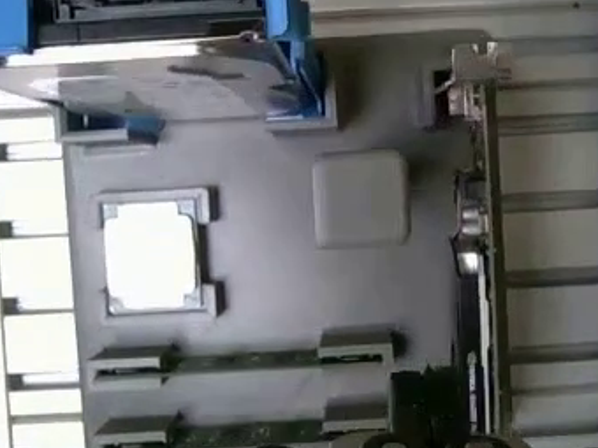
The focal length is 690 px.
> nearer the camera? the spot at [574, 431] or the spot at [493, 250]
spot at [493, 250]
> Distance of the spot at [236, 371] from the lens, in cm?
33.9
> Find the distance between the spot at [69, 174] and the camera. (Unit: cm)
35.7
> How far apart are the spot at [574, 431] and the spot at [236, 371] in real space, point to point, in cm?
17.7
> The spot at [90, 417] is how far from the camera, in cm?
36.4
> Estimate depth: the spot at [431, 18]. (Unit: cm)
34.2
